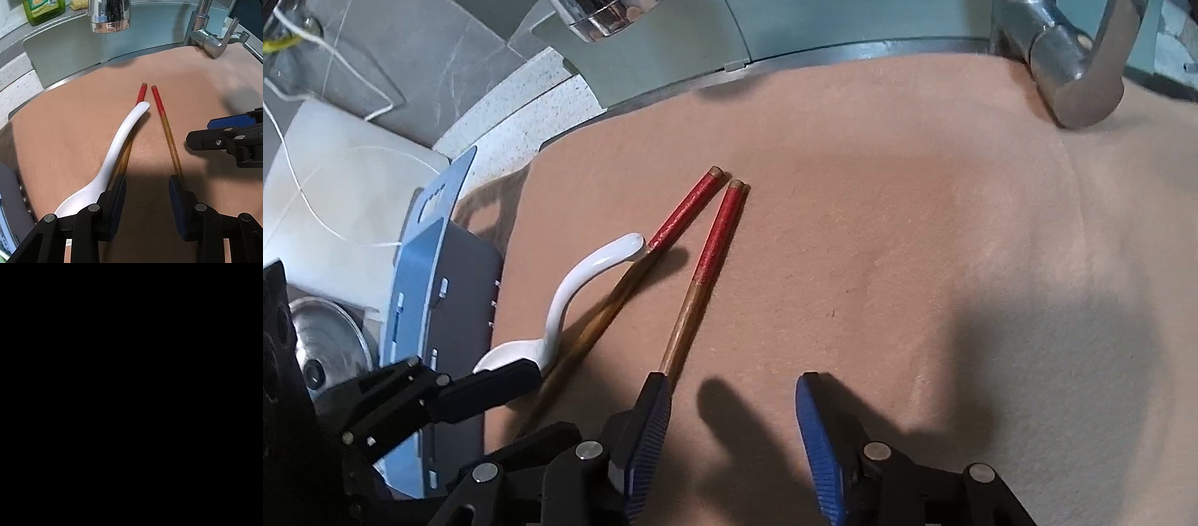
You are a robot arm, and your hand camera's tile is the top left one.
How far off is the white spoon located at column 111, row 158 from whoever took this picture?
14.0 centimeters.
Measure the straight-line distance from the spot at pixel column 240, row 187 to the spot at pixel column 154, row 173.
11.0 centimeters.
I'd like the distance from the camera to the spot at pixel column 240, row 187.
14.0 centimeters.
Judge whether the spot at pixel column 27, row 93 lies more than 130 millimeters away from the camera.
Yes.
